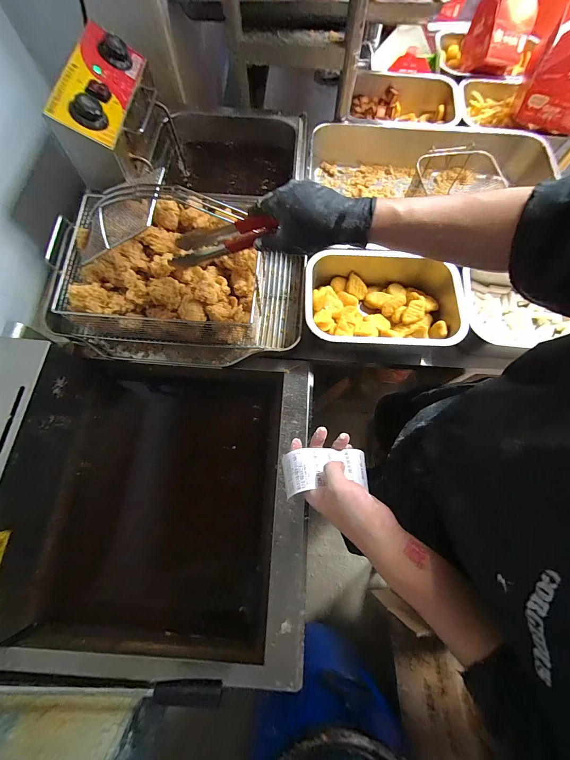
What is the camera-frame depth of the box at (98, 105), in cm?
57.9
